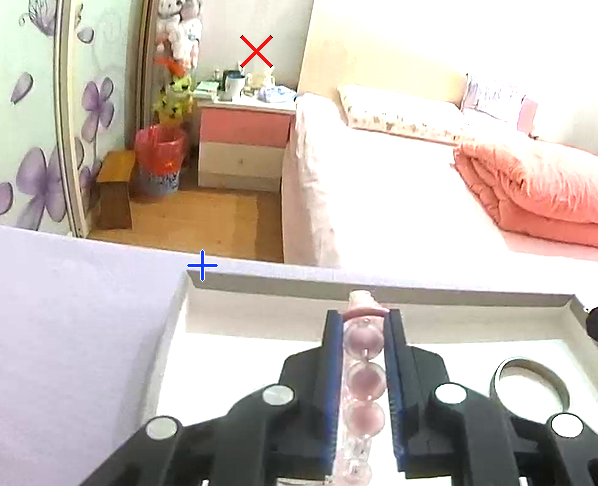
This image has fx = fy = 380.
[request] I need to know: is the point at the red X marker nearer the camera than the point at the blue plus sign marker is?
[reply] No
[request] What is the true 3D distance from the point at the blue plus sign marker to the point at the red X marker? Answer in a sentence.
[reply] As the crow flies, the point at the blue plus sign marker to the point at the red X marker is 1.85 metres.
